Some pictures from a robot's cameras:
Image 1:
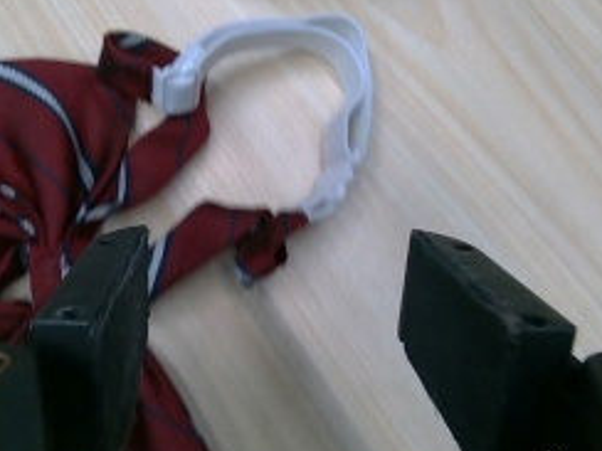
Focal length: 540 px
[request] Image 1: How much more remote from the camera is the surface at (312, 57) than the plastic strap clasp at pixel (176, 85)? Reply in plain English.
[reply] The surface at (312, 57) sits deeper in the scene than the plastic strap clasp at pixel (176, 85), by 3.0 centimeters.
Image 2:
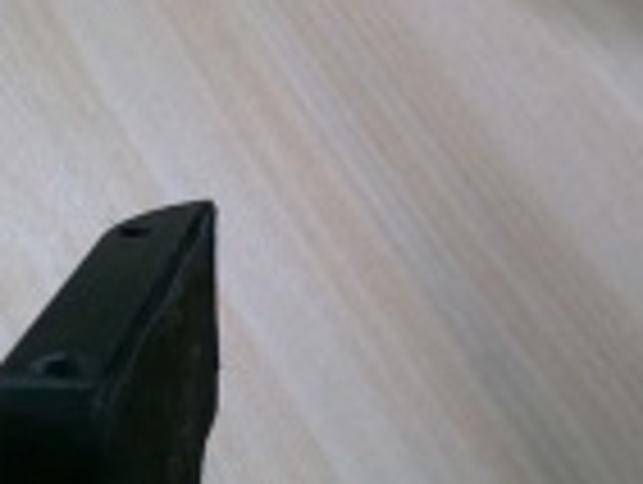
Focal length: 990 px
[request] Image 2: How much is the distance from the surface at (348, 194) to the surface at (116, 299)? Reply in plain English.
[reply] A straight line from the surface at (348, 194) to the surface at (116, 299) would be 10.7 centimeters long.
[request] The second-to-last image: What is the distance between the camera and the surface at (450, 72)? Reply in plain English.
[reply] The surface at (450, 72) has a depth from the camera of 17.9 centimeters.
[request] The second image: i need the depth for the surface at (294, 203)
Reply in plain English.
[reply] The surface at (294, 203) is at a depth of 18.9 centimeters.
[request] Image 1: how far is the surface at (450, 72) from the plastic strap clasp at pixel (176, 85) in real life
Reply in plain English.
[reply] Between the plastic strap clasp at pixel (176, 85) and the surface at (450, 72), the distance is 8.9 centimeters.
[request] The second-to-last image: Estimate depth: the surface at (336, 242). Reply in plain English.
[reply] By my estimate, the surface at (336, 242) is 15.9 centimeters from the camera.
